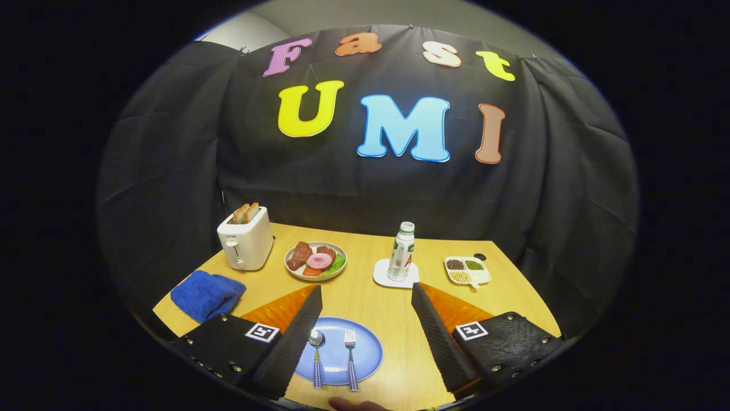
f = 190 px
Q: how far is the plate @ [368, 348] from point [428, 282] in real life
(in cm)
A: Approx. 30.3 cm.
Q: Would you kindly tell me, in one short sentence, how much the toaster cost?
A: I'm sorry, but I can't tell the toaster's price from a photo.
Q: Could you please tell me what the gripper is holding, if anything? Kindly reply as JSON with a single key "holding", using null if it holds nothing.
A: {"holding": null}
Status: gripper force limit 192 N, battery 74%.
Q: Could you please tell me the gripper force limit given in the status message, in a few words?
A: It is 192 N.
Q: What's the camera depth reading for the spot @ [365, 188], in cm?
A: Approx. 73.6 cm.
Q: Distance from camera: which is greater, point [475, 209] or the light wooden table @ [393, 311]?
A: Point [475, 209].
Q: What's the distance to the plate @ [368, 348] from the camera position, in cm?
A: Approx. 27.2 cm.
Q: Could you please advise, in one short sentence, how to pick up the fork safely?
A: Please grasp the fork by its patterned handle and keep clear of the tines.
